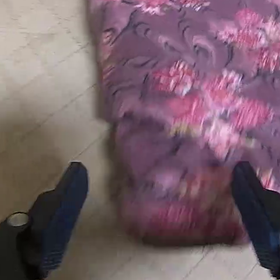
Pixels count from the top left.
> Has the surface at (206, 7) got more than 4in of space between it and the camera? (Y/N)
Y
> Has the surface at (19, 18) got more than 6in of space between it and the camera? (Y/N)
Y
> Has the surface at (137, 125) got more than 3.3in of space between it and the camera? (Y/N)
Y
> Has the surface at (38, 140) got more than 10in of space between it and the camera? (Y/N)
N
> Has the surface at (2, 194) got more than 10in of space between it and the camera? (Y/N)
N
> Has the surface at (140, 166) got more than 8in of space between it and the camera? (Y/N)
N
